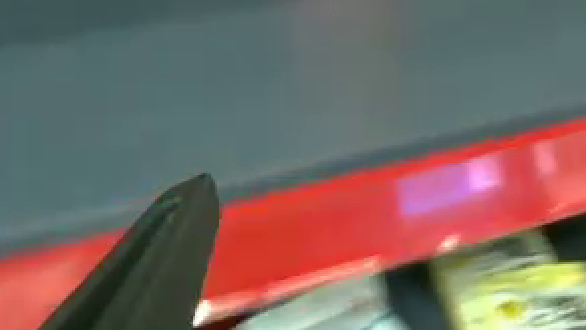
> what's the real distance the surface at x=15, y=65 to the surface at x=91, y=61
37 millimeters
> Estimate the real-world distance between the surface at x=135, y=99 and the surface at x=381, y=91.
109 millimeters
> Could you work out the distance between the surface at x=262, y=119 and the surface at x=15, y=324?
119 millimeters
> camera to the surface at x=15, y=324 distance pls
253 millimeters
> Has the surface at x=91, y=61 got more than 470 millimeters of space between it and the camera? (Y/N)
N
> I'm trying to figure out if the surface at x=135, y=99 or the surface at x=337, y=224 is closer to the camera. Which?
the surface at x=337, y=224
> distance from camera to the surface at x=15, y=65?
354 millimeters
